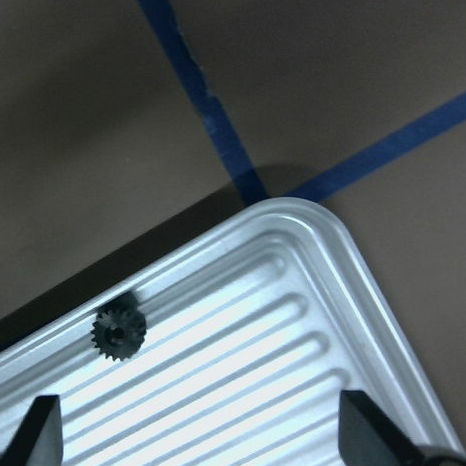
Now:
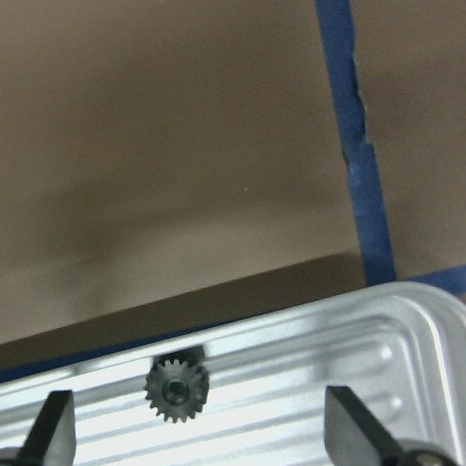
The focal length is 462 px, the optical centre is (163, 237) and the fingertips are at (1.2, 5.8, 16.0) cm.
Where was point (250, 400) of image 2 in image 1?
[183, 329]
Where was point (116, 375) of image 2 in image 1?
[71, 336]
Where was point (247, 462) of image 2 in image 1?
[196, 380]
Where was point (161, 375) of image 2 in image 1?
[102, 325]
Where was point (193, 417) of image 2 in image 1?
[136, 354]
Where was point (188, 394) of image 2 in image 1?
[126, 335]
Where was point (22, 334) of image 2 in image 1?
out of view
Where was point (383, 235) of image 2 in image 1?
[248, 167]
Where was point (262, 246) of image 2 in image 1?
[156, 199]
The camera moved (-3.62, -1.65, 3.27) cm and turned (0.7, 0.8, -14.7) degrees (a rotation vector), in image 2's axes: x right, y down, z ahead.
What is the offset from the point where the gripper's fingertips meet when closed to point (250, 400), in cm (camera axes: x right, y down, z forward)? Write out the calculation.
In image 1: (183, 329)
Lens distortion: small
Without the rotation = (183, 329) rotated by (-0.7, -0.8, 14.7) degrees = (152, 336)
Parallax in x = 152 − 250 = -98 px
Pixels from centre = 152 − 163 = -11 px
Depth = (focal length × move right − pixels from centre × move ahead) ÷ parallax = (462 × (-3.62) − (-11) × 3.27) ÷ (-98) = (-1672.44 − (-35.97)) ÷ (-98) = -1636.47 ÷ (-98) = 16.7 cm
Right of the camera = (x − centre x) × depth ÷ focal length = (250 − 163) × 16.7 ÷ 462 = 3.1 cm
Down from the camera = (y − centre y) × depth ÷ focal length = (400 − 237) × 16.7 ÷ 462 = 5.9 cm
Offset = (right, down, depth) − fingertips = (3.1, 5.9, 16.7) − (1.2, 5.8, 16.0) = (1.9, 0.1, 0.7) cm
Would closing now pinch that exact spot? maybe
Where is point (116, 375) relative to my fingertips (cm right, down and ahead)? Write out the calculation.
In image 1: (71, 336)
Lens distortion: small
Without the rotation = (71, 336) rotated by (-0.7, -0.8, 14.7) degrees = (41, 315)
Parallax in x = 41 − 116 = -75 px
Pixels from centre = 41 − 163 = -122 px
Depth = (focal length × move right − pixels from centre × move ahead) ÷ parallax = (462 × (-3.62) − (-122) × 3.27) ÷ (-75) = (-1672.44 − (-398.94)) ÷ (-75) = -1273.5 ÷ (-75) = 17.0 cm
Right of the camera = (x − centre x) × depth ÷ focal length = (116 − 163) × 17.0 ÷ 462 = -1.7 cm
Down from the camera = (y − centre y) × depth ÷ focal length = (375 − 237) × 17.0 ÷ 462 = 5.1 cm
Offset = (right, down, depth) − fingertips = (-1.7, 5.1, 17.0) − (1.2, 5.8, 16.0) = (-2.9, -0.7, 1.0) cm
Would closing now pinch that exact spot? maybe
